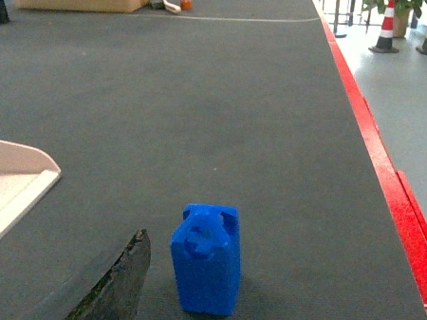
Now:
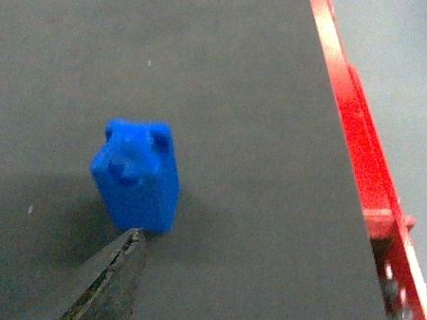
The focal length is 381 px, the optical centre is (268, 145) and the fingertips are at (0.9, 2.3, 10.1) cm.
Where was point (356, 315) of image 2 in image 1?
out of view
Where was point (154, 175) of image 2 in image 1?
[223, 250]
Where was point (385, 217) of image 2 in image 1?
out of view
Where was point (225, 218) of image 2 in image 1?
[284, 305]
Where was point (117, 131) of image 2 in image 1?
[194, 210]
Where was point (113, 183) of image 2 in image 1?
[186, 258]
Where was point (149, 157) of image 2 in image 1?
[220, 232]
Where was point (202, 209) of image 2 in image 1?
[262, 295]
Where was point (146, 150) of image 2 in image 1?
[218, 225]
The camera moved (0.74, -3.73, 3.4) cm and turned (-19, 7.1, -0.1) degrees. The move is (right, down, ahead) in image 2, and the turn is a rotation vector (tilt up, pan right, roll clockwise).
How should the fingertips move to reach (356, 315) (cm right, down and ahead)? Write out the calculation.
Same point in image 1: out of view, so can't triangulate
Depth by eye ~ 27.4 cm
Right of the camera ~ 6.4 cm
Down from the camera ~ 12.4 cm
From the fingertips = (right, down, depth) - fingertips = (6.4, 12.4, 27.4) - (0.9, 2.3, 10.1) = (5.5, 10.1, 17.3) cm
Would closing now pinch that exact spot? no
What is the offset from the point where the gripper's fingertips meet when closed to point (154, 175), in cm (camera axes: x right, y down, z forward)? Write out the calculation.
Same point in image 1: (223, 250)
Lens distortion: small
Without the rotation = (223, 250) rotated by (19, -7.1, 0.1) degrees = (176, 122)
Disparity in y = 122 - 175 = -53 px
Pixels from centre = 122 - 145 = -23 px
Depth = (focal length * move down - pixels from centre * move ahead) / disparity = (381 * (-3.73) - (-23) * 3.4) / (-53) = (-1421.13 - (-78.2)) / (-53) = -1342.93 / (-53) = 25.3 cm
Right of the camera = (x - centre x) * depth / focal length = (154 - 268) * 25.3 / 381 = -7.6 cm
Down from the camera = (y - centre y) * depth / focal length = (175 - 145) * 25.3 / 381 = 2.0 cm
From the fingertips = (right, down, depth) - fingertips = (-7.6, 2.0, 25.3) - (0.9, 2.3, 10.1) = (-8.5, -0.3, 15.2) cm
Would closing now pinch that exact spot? no
